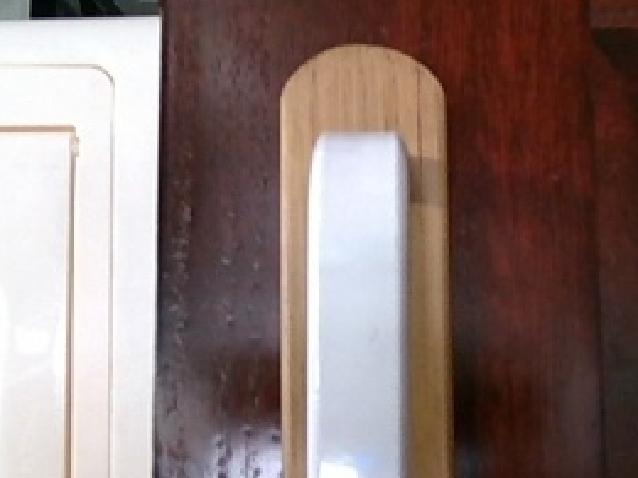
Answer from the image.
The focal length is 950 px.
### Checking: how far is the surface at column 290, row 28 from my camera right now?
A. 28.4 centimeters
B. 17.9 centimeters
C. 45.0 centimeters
B

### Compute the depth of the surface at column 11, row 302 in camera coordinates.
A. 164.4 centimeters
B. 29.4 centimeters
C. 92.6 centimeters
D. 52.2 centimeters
B

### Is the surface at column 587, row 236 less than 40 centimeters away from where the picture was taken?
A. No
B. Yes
B

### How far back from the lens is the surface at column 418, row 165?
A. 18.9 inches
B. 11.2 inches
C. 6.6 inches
C

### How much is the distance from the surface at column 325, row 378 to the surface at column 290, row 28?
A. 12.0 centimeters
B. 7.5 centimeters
B

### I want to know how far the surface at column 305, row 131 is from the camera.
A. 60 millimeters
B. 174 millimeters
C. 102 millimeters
B

